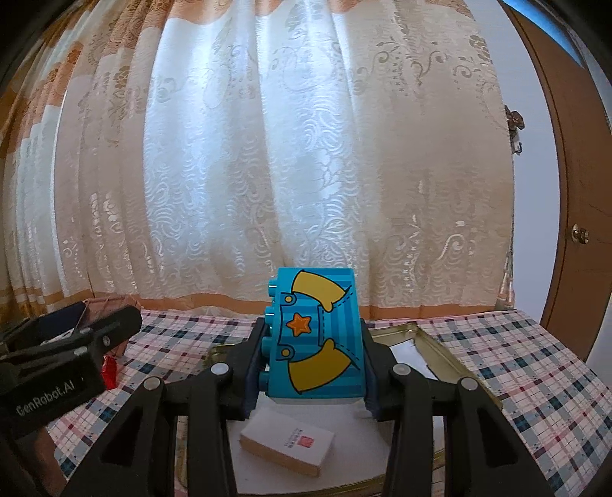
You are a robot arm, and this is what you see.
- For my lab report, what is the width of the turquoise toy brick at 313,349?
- 3.8 cm
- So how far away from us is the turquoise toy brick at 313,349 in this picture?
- 9.1 cm
